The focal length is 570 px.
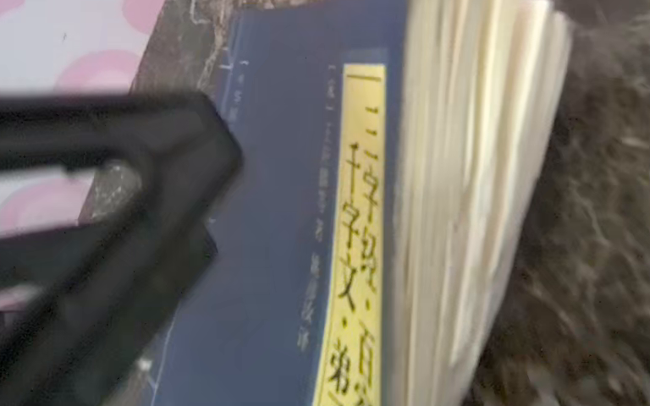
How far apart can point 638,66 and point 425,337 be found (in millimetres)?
61

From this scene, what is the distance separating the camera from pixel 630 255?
9.7 cm

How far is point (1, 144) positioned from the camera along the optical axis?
0.078m

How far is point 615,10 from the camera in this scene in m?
0.102

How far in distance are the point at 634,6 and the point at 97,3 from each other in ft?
0.964

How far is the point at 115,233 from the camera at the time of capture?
0.080m

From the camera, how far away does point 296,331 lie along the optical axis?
13.7 centimetres

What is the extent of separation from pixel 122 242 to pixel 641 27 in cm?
9.5

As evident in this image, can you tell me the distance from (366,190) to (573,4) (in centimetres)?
5.6

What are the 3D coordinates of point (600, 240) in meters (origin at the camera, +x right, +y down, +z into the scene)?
(0.052, 0.006, 0.102)

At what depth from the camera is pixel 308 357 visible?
0.131m

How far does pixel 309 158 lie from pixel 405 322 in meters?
0.058

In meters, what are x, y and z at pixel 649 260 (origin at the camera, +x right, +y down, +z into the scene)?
(0.057, 0.009, 0.095)

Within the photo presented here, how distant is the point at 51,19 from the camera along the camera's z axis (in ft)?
1.033

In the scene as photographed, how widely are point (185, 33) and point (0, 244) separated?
0.126 metres

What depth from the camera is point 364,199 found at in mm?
119

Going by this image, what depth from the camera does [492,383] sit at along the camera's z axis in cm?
11.6

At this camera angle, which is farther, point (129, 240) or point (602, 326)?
point (602, 326)

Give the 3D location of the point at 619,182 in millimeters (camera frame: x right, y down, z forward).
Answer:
(55, -4, 100)
